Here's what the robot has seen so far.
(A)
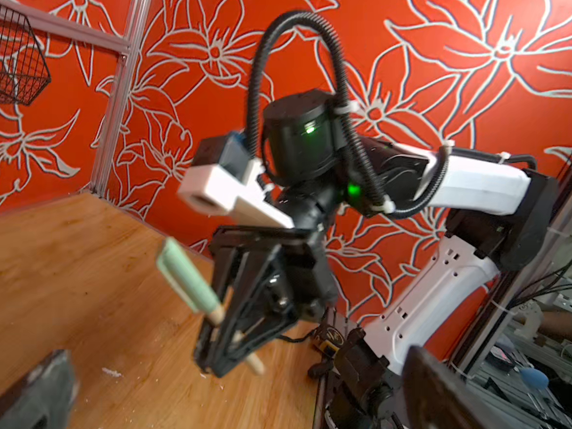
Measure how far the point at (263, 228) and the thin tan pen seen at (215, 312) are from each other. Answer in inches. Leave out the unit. 2.9
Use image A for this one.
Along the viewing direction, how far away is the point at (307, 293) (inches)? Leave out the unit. 10.9
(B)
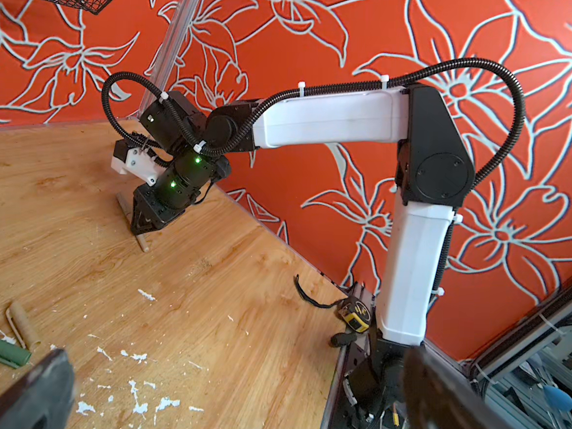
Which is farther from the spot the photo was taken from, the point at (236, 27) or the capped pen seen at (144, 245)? point at (236, 27)
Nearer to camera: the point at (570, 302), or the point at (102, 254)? point at (102, 254)
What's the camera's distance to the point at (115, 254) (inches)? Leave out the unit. 19.1
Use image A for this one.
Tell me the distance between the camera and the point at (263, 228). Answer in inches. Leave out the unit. 10.7
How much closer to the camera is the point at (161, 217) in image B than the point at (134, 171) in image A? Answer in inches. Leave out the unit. 15.9
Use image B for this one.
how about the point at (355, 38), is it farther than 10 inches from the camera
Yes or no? Yes.
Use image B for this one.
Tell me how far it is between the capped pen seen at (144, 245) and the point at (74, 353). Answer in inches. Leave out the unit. 7.9
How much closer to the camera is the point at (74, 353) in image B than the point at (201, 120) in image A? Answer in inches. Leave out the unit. 18.1
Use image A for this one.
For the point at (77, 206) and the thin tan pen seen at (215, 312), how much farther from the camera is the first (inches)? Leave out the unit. 20.7
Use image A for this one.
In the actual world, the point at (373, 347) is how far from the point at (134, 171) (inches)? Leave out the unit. 28.7
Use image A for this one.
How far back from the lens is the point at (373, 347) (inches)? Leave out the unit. 20.7
